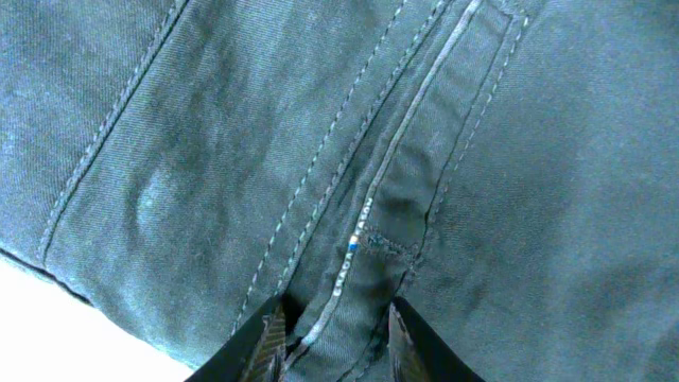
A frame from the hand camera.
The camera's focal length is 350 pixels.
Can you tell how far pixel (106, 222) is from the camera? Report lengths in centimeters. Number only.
10
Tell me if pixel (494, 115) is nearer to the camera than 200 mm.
Yep
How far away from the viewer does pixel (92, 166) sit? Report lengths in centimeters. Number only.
10
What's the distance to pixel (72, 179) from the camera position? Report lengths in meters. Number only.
0.10
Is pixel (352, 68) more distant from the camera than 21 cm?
Nope
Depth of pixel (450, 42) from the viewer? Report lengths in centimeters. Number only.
11
